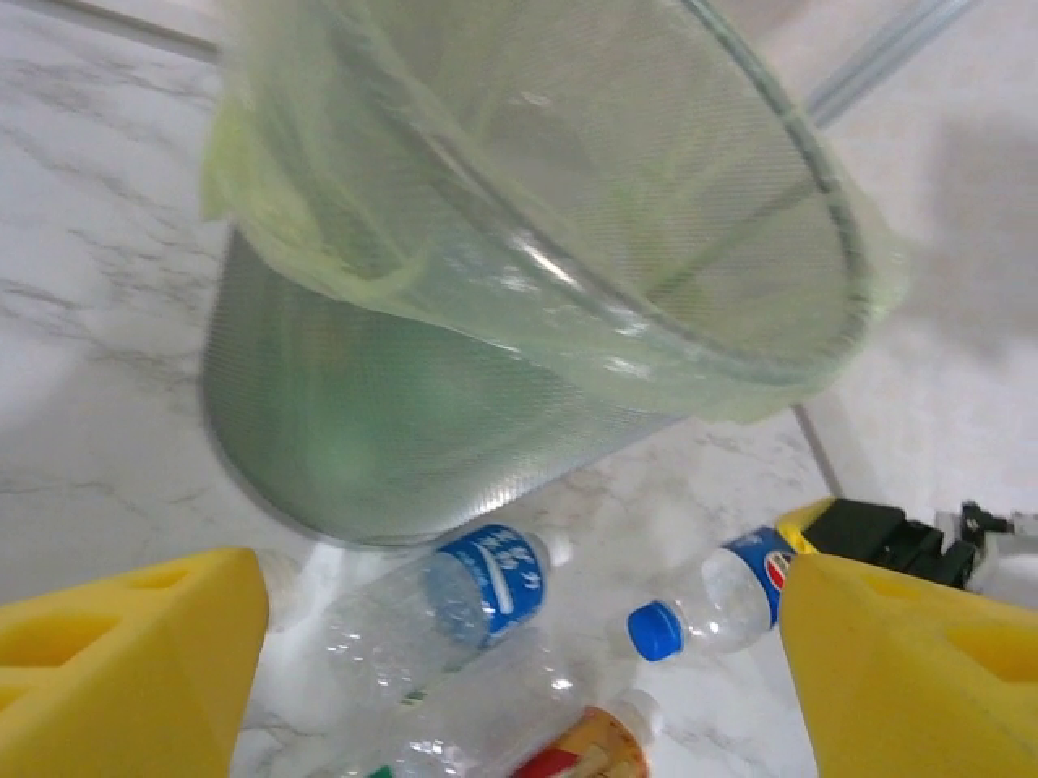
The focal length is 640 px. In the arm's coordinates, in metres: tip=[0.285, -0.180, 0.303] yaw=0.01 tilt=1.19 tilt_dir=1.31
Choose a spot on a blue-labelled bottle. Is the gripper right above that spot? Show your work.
Blue-labelled bottle: at (463, 597)
Spot straight below the gripper: (182, 731)
Offset right in the image ≈ 0.120 m
Offset up in the image ≈ 0.072 m
Image right, in the arm's axes = (cos(yaw), sin(yaw)) = (cos(0.01), sin(0.01)) = (1.000, 0.010)
Image up, in the arm's axes = (-sin(yaw), cos(yaw)) = (-0.010, 1.000)
Move = offset right × image right + offset up × image up = 0.120 × (1.000, 0.010) + 0.072 × (-0.010, 1.000) = (0.119, 0.073) m
Goal = tip + move = (0.285, -0.180) + (0.119, 0.073) = (0.404, -0.107) m
Distance to move = √(0.119² + 0.073²) = 0.140 m
Lined up (within 0.02 m)? 0.140 ≥ 0.02, so no
